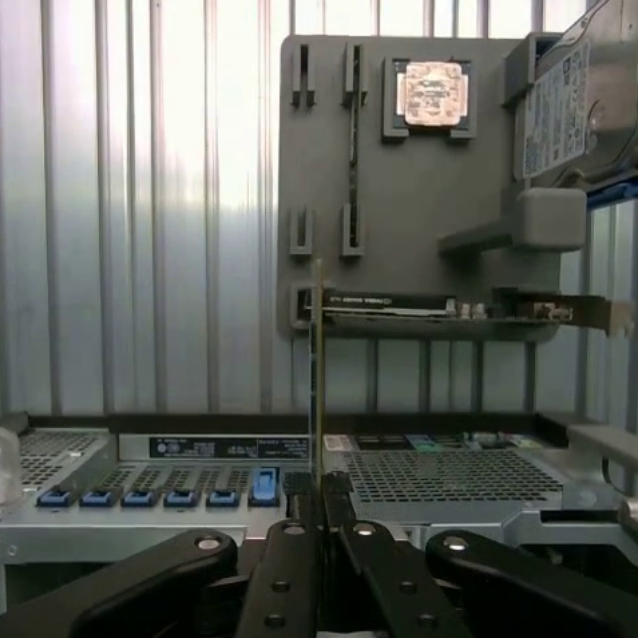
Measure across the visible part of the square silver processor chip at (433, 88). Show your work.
Real size: about 4.4 cm
Opposite edges: (433, 62), (433, 126)
Size in pixels = 126 - 62 = 64 px
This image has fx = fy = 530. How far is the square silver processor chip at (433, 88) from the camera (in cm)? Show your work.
Depth = focal length * real size / size in pixels = 530 * 4.4 / 64 = 36.4 cm
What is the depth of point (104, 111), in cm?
38.6
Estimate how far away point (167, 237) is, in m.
0.391
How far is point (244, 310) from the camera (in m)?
0.393
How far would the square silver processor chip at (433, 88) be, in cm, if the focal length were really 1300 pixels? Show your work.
Depth = focal length * real size / size in pixels = 1300 * 4.4 / 64 = 89.4 cm
